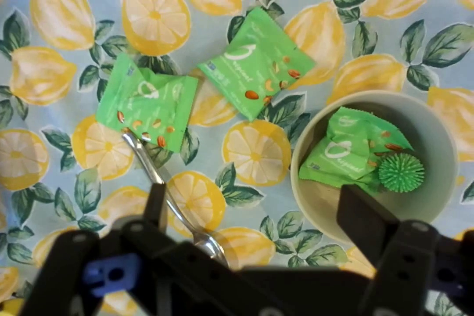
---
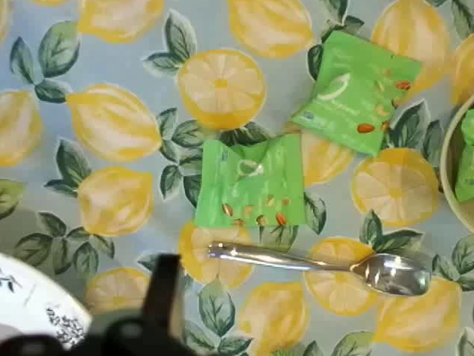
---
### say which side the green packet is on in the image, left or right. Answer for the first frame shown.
left

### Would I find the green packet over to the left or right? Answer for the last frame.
right

